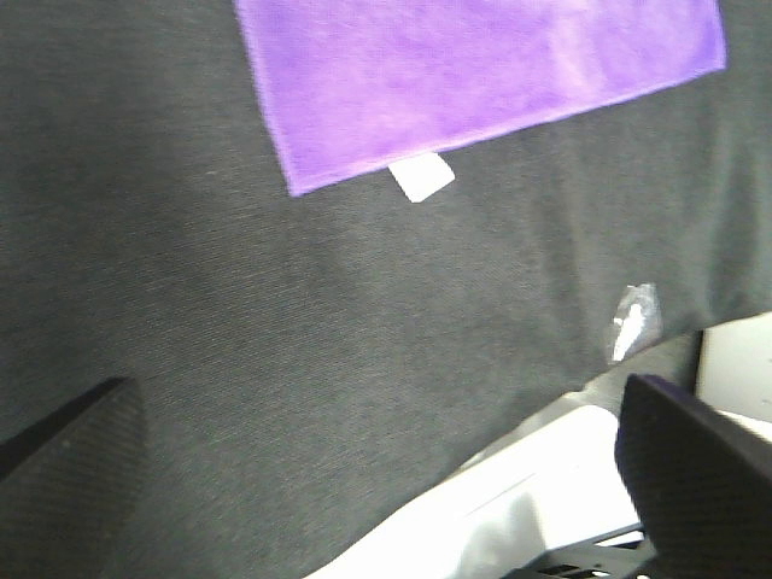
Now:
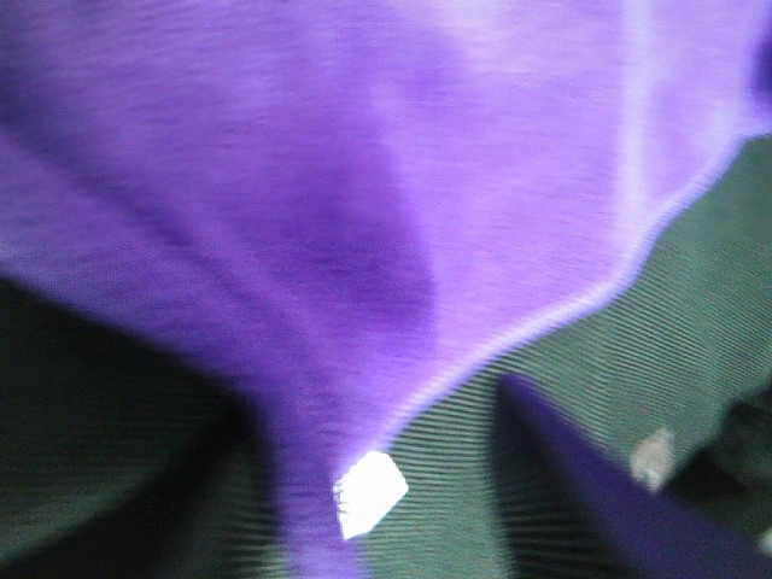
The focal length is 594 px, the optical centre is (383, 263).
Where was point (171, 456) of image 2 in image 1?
on the gripper
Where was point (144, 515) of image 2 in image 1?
on the gripper
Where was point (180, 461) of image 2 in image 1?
on the gripper
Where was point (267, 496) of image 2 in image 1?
on the gripper
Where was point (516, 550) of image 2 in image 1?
on the gripper
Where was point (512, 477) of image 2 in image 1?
on the gripper
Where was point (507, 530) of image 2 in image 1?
on the gripper
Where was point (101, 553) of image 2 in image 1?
on the gripper
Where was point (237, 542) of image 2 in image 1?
on the gripper
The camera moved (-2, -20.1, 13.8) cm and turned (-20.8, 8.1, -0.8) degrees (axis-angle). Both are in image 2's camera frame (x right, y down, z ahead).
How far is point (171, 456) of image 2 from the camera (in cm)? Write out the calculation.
Same point in image 1: it moves with the camera, so can't triangulate
Depth by eye ≈ 9.5 cm
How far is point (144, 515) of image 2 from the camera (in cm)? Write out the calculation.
Same point in image 1: it moves with the camera, so can't triangulate
Depth by eye ≈ 7.1 cm
